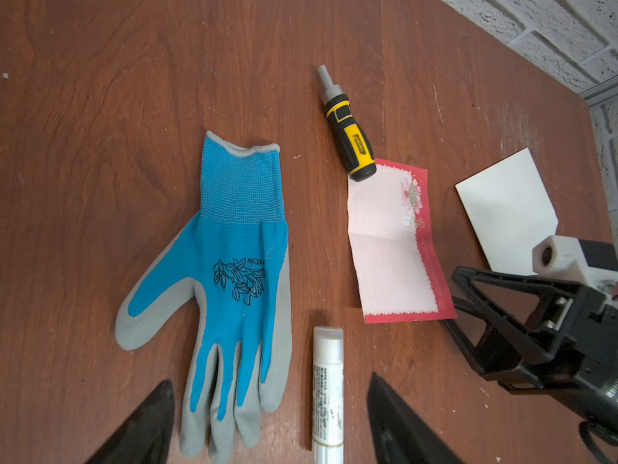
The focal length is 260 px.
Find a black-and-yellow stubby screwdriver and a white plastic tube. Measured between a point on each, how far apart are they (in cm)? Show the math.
Black-and-yellow stubby screwdriver: pixel (352, 144), depth ≈ 25.7 cm
White plastic tube: pixel (326, 335), depth ≈ 21.8 cm
Offset in the image plane ≈ 16.7 cm
Depth offset = 25.7 - 21.8 = 3.9 cm
Straight-line distance = √(offset in the image plane² + depth offset²) = √(16.7² + 3.9²) = 17.1 cm
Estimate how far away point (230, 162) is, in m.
0.219
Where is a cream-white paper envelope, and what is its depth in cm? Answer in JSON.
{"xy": [504, 197], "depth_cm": 38.5}
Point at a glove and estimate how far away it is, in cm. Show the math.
Location: (223, 263)
Edges: (137, 282), (290, 312)
Size in the image = √((290 - 137)² + (312 - 282)²) = 156 px
Real size ≈ 11.3 cm
Depth = focal length · real size / size in the image = 260 · 11.3 / 156 = 18.8 cm
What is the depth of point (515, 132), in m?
0.432
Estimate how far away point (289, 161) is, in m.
0.254
